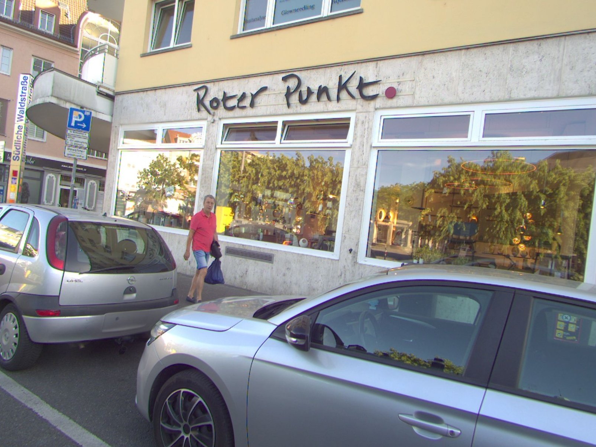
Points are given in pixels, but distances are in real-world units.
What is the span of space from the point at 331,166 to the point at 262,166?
610 cm

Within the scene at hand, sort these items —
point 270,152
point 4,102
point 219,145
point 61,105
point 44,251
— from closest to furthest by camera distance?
point 44,251
point 270,152
point 219,145
point 61,105
point 4,102

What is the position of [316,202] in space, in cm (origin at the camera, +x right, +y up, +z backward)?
(63, 67, -1249)

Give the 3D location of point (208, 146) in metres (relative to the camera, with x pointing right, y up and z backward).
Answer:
(-2.03, 1.67, -8.32)

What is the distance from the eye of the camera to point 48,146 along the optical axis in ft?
78.0

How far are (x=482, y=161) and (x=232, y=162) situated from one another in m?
5.26

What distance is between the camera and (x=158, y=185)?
447 inches

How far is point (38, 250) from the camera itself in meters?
3.18

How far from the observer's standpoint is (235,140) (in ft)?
28.6

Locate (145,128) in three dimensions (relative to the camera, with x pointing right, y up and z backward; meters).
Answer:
(-3.98, 2.37, -9.56)

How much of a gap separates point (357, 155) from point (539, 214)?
12291mm

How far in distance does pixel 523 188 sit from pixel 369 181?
28.7ft

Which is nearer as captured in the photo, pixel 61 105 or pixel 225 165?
pixel 225 165

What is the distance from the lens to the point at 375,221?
6.81 meters

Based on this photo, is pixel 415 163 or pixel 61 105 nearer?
pixel 61 105

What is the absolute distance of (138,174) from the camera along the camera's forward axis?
10710mm

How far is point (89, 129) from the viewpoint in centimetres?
758

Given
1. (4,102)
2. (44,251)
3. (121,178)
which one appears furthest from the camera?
(4,102)

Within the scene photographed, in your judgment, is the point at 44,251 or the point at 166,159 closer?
the point at 44,251

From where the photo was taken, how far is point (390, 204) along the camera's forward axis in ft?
62.6

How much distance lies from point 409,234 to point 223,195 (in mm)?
5966

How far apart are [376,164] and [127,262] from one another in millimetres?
4347

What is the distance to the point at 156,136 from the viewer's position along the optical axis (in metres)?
9.19
